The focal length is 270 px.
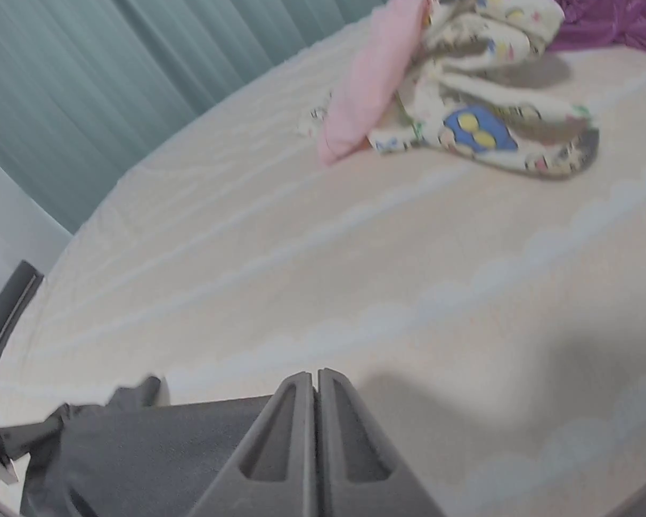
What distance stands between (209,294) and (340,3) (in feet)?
4.76

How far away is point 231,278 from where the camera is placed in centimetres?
20.9

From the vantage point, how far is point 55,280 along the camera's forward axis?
626mm

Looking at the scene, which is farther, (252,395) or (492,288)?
(252,395)

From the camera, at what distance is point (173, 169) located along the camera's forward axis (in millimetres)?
576

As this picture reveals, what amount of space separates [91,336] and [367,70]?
1.386ft

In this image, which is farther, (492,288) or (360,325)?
(360,325)

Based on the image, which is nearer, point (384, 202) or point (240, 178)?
point (384, 202)

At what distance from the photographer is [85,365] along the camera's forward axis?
244 mm

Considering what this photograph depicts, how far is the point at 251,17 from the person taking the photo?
990 millimetres

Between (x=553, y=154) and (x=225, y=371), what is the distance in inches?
8.81

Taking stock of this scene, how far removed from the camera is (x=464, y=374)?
0.10m

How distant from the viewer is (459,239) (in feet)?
0.45

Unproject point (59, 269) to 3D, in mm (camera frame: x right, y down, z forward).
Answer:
(-866, 57, 682)

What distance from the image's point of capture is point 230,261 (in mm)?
224

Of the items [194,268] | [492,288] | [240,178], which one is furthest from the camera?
[240,178]

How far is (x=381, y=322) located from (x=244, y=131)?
0.45 metres

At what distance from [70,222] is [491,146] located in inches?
109.01

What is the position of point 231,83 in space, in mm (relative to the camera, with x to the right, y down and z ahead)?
(-476, -908, 1227)

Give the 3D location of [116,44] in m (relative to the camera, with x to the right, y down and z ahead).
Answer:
(-1.079, -1.101, 0.952)

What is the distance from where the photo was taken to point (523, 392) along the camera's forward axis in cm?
8.5

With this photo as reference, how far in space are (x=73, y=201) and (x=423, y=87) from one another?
8.247ft

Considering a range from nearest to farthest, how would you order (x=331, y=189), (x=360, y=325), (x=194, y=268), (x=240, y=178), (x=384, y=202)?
(x=360, y=325), (x=384, y=202), (x=331, y=189), (x=194, y=268), (x=240, y=178)
